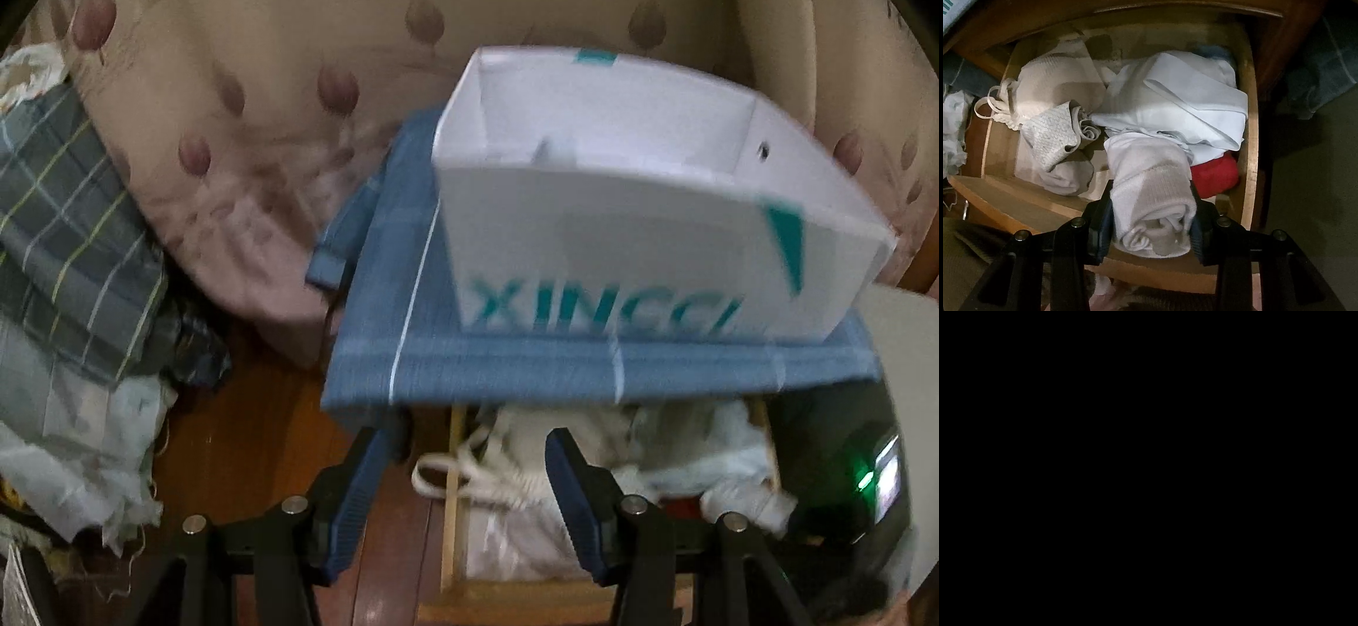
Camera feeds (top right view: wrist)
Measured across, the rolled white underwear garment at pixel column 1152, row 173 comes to 4.3 centimetres.
